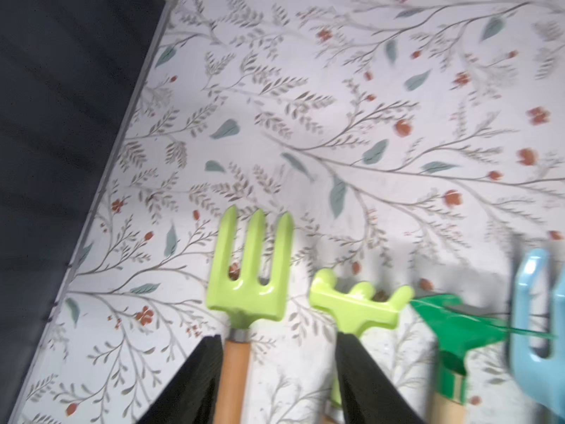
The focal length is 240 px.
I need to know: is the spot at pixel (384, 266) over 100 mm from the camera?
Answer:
Yes.
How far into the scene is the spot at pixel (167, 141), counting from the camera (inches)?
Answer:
9.7
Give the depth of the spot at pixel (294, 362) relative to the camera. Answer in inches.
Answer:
7.8
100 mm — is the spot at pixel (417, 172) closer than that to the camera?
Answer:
No.
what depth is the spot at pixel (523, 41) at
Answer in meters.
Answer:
0.236
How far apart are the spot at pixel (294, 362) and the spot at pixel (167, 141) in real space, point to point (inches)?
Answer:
9.2
